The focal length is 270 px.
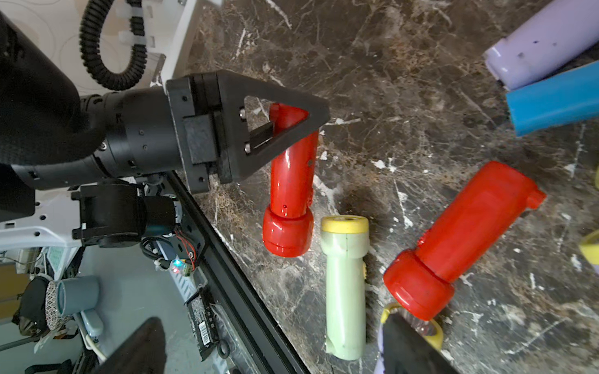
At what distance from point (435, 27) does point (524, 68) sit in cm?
8.9

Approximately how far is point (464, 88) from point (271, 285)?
28.2 centimetres

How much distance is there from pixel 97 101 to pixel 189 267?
304 mm

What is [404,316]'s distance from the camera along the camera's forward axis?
0.759 feet

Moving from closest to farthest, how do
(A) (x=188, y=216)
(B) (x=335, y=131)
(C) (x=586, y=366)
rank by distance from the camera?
(C) (x=586, y=366) < (B) (x=335, y=131) < (A) (x=188, y=216)

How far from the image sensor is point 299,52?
13.22 inches

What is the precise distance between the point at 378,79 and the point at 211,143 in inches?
7.82

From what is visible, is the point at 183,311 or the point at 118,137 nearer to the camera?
the point at 118,137

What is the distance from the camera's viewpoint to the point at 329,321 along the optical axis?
269 millimetres

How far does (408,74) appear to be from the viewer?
267 mm

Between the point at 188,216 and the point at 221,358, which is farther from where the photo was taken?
the point at 188,216

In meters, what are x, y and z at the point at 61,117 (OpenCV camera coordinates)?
(-0.116, -0.031, 0.121)

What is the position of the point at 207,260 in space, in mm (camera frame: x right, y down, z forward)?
(-143, 105, 415)

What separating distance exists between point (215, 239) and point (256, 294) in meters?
0.102

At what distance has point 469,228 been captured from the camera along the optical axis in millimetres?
209

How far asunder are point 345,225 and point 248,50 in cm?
27.9

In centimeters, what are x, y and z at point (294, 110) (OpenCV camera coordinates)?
(-0.4, -5.2, 19.7)

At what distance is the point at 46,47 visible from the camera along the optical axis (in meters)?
0.439

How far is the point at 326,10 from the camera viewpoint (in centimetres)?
31.7

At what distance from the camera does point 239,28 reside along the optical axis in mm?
398

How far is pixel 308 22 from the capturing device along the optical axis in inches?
12.97

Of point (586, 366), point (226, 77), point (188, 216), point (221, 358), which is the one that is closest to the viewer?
point (226, 77)

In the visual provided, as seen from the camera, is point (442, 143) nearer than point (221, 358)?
Yes
